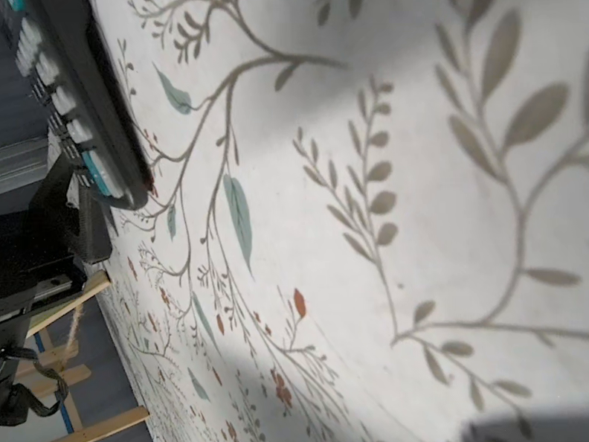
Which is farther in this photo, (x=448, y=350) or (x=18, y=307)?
(x=18, y=307)

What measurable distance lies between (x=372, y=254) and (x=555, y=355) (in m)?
0.038

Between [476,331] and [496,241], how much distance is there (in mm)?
18

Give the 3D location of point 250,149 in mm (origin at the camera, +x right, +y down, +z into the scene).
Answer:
(-11, -18, 129)

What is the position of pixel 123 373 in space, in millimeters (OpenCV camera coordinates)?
(-235, 194, 697)

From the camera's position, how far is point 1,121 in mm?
566

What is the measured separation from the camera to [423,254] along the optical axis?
0.281 ft

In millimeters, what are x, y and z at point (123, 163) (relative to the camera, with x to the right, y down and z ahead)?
(-75, -24, 219)

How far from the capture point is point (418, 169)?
0.079 meters

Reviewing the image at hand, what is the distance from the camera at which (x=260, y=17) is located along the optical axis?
10.2 centimetres

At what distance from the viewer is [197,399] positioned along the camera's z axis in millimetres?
316

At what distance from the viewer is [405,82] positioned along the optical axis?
0.245ft

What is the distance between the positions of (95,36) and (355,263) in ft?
0.543

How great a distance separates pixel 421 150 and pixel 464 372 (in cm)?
3.8

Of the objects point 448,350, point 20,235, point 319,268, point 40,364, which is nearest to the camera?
point 448,350

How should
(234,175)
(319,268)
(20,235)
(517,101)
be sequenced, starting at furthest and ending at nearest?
(20,235)
(234,175)
(319,268)
(517,101)

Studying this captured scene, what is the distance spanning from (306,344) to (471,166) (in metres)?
0.086

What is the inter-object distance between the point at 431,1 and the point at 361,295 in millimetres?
61

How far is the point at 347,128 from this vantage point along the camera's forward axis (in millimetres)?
91

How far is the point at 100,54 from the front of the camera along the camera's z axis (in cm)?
21.5

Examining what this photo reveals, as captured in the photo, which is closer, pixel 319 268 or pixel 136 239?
pixel 319 268

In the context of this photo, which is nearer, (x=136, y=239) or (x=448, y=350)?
(x=448, y=350)

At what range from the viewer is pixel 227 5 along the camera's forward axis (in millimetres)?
111
